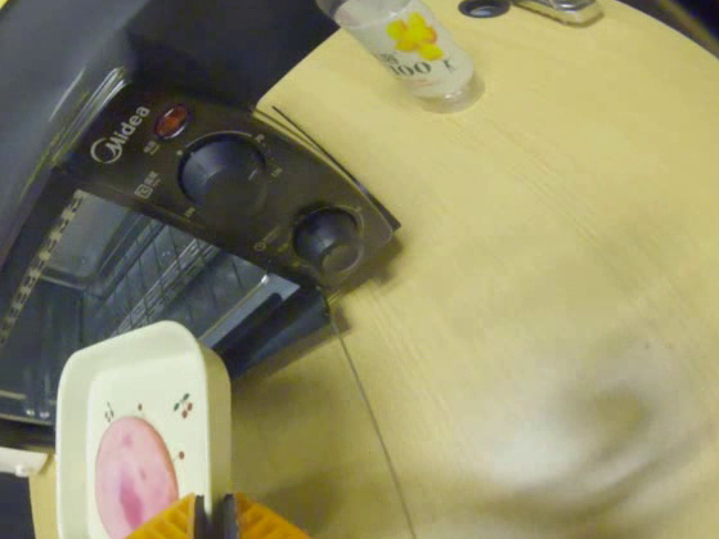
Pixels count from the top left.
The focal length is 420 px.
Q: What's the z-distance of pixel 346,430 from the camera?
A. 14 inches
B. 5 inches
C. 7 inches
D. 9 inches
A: D
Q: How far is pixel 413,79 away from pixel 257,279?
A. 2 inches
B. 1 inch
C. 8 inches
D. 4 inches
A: C
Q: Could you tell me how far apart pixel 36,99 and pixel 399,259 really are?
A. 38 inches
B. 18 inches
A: B
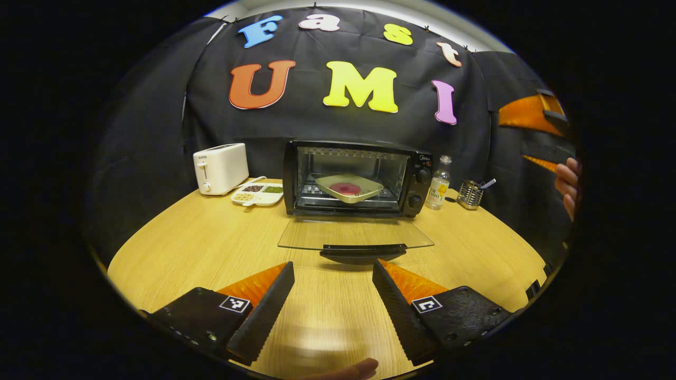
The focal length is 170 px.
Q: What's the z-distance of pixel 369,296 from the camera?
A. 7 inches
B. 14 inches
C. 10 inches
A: A
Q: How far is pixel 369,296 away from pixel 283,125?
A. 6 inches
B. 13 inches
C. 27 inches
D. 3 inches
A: C
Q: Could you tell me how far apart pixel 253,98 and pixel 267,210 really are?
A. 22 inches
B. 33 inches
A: A
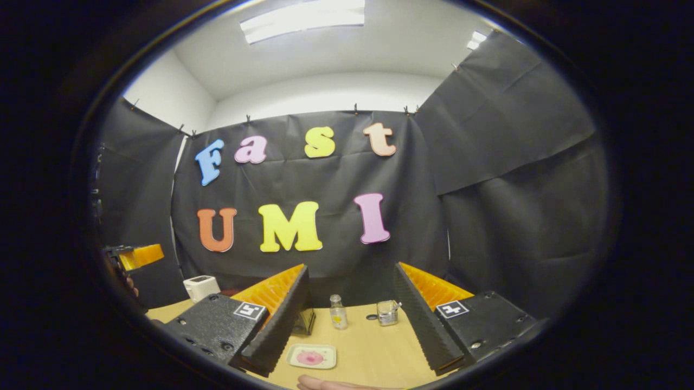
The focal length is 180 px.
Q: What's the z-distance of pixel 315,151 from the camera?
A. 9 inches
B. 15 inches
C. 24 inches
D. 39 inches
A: D
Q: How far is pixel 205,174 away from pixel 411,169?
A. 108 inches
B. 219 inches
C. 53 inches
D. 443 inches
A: C
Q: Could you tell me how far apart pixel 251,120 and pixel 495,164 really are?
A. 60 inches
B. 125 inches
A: A
